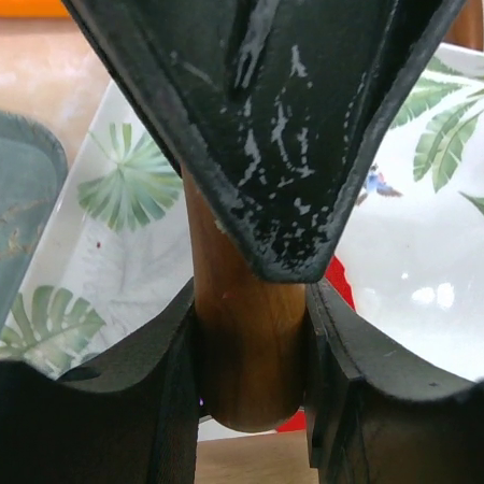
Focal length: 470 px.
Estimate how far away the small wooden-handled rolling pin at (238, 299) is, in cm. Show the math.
True span ≈ 2.5 cm
Edge pixels: (194, 303), (304, 294)
Span in pixels = √((304 − 194)² + (303 − 294)²) = 110 px
Distance = focal length × true span / span in pixels = 470 × 2.5 / 110 = 10.7 cm
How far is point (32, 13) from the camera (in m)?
0.326
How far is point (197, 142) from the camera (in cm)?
6.0
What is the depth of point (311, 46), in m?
0.060
